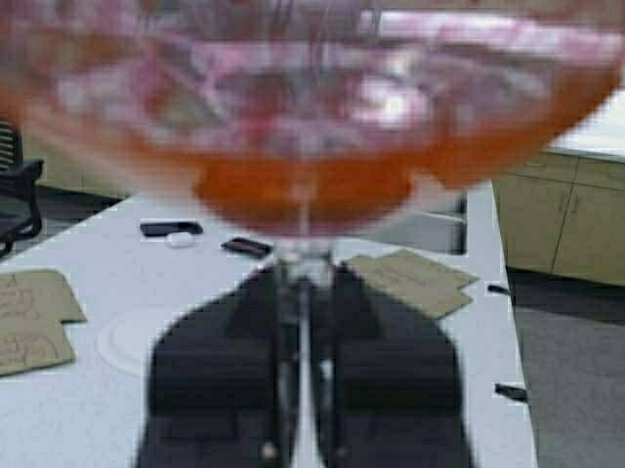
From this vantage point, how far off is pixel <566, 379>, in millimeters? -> 2599 millimeters
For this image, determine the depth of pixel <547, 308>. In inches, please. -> 126.3 inches
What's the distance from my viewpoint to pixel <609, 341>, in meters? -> 2.942 meters
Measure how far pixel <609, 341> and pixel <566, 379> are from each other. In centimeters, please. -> 49.0 centimeters
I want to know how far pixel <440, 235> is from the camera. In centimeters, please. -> 162.5 centimeters
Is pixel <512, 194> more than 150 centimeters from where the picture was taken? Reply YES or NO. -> YES
